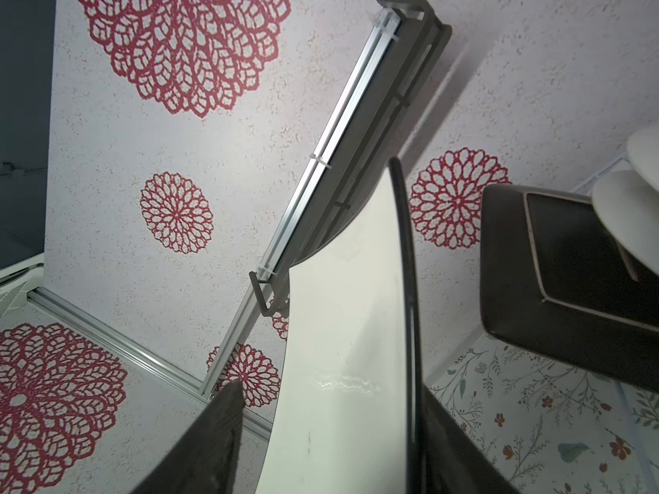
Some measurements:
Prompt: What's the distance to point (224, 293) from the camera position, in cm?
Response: Roughly 64.6 centimeters.

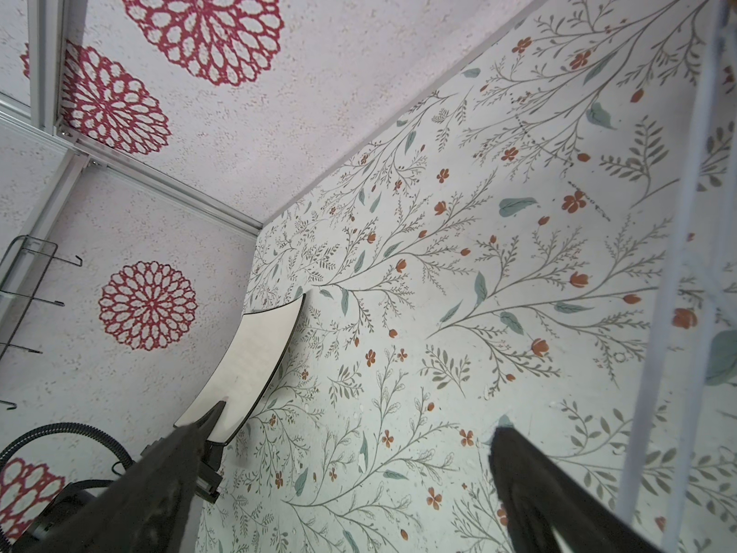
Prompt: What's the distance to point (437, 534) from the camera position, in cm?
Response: Roughly 24.9 centimeters.

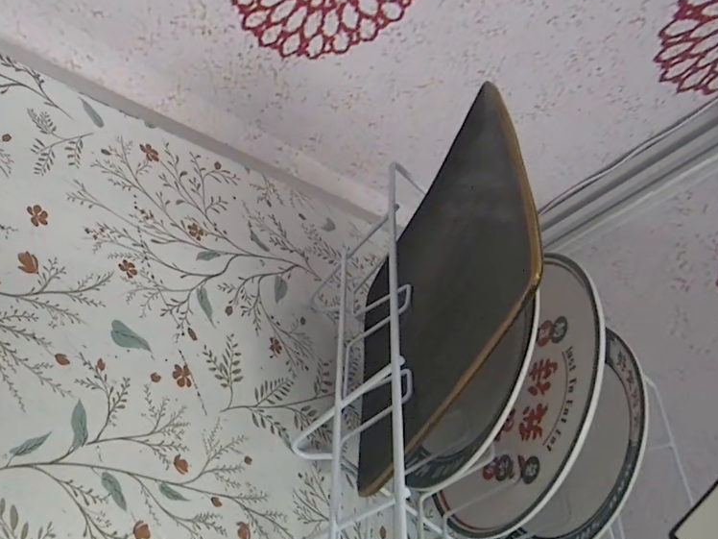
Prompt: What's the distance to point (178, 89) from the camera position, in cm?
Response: Roughly 59.6 centimeters.

